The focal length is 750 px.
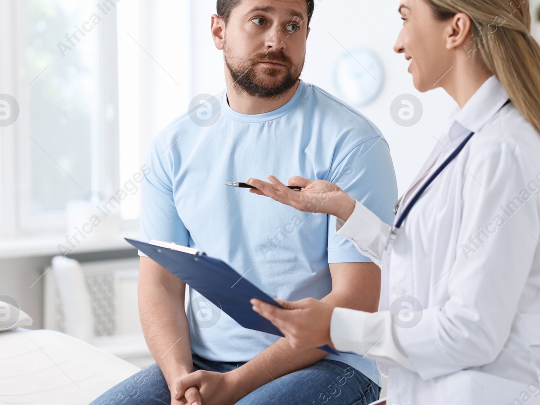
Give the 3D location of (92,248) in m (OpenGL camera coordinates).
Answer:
(-0.82, -0.21, -3.53)

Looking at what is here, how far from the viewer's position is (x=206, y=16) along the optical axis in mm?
4537

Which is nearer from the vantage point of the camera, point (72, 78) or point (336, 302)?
point (336, 302)

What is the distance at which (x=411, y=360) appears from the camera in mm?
1033

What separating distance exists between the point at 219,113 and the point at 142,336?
189 cm

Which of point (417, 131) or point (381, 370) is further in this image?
point (417, 131)

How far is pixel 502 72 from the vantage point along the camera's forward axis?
1082 millimetres

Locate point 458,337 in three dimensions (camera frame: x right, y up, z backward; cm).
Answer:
(25, -18, -98)

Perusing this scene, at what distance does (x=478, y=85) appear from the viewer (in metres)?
1.13

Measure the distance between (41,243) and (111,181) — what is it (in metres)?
0.82

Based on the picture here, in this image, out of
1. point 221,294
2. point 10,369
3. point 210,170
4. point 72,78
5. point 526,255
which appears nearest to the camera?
point 526,255

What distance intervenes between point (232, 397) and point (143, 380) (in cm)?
22

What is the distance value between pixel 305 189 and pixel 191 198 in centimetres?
34

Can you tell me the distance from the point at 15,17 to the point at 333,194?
2.85 meters

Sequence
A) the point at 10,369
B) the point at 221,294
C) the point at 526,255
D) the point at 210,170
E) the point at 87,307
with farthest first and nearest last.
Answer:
1. the point at 87,307
2. the point at 10,369
3. the point at 210,170
4. the point at 221,294
5. the point at 526,255

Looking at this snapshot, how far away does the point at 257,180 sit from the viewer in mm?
1246

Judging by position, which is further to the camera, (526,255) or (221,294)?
(221,294)

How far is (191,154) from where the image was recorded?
161 cm

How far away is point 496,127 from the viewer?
3.44ft

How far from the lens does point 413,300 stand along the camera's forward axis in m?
1.09

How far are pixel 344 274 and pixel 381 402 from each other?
28cm

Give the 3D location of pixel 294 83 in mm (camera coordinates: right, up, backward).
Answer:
(51, 250, -1584)

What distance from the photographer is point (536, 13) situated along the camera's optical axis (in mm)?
3808
